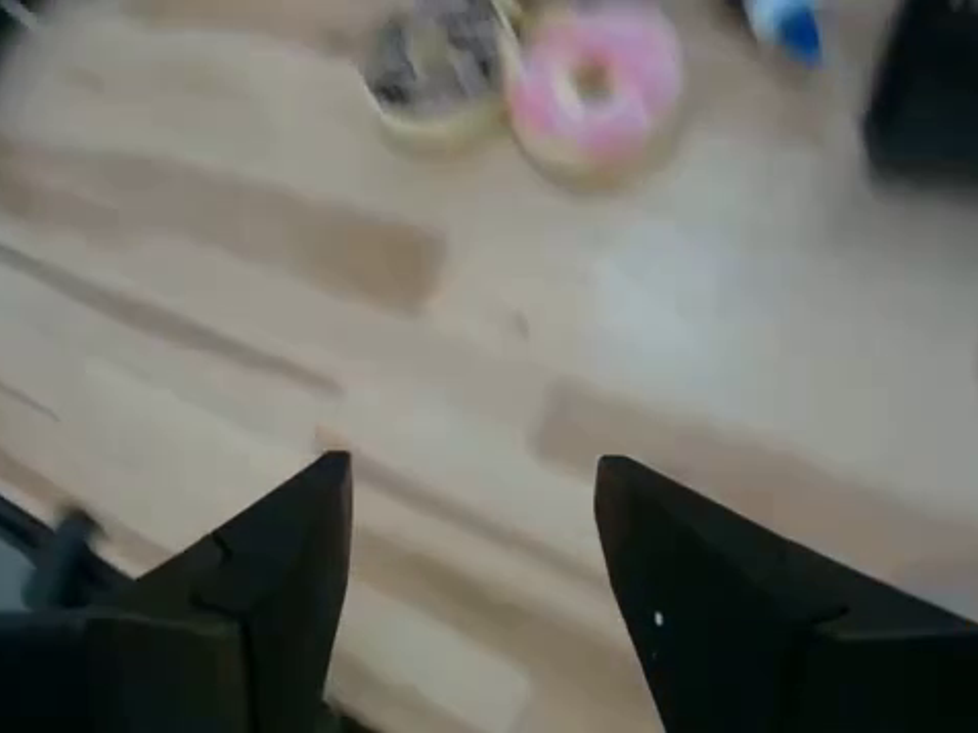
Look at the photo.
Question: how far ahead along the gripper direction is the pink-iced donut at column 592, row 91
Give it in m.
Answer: about 0.250 meters

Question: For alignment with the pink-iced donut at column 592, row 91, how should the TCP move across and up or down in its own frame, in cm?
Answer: 7.4 centimeters to the right, 6.8 centimeters up

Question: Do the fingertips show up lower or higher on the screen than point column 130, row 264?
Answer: lower

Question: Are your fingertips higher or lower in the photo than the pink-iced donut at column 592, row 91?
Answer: lower

